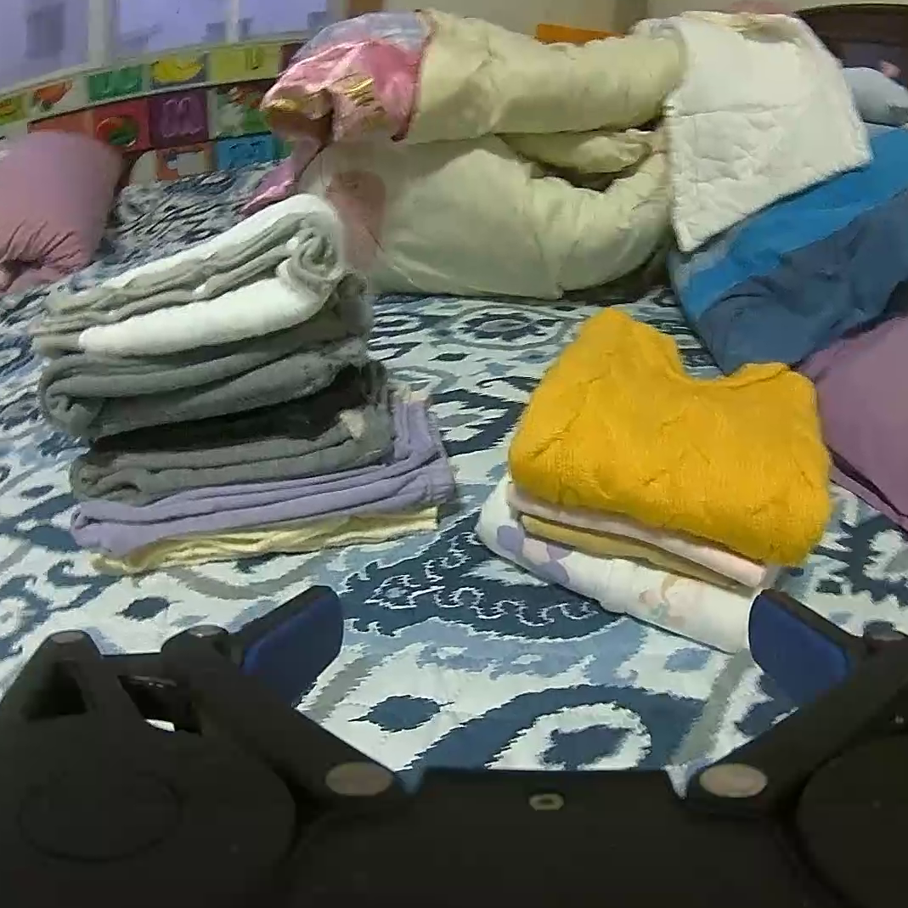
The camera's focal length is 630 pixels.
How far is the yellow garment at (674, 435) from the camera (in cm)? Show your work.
Real size: about 18.3 cm
Edge pixels: (536, 390), (826, 486)
Size in the image = sqrt((826 - 536)^2 + (486 - 390)^2) = 305 px
Distance = focal length * real size / size in the image = 630 * 18.3 / 305 = 37.8 cm
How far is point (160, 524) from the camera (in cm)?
38.4
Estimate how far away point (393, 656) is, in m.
0.370
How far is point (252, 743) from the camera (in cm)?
6.4
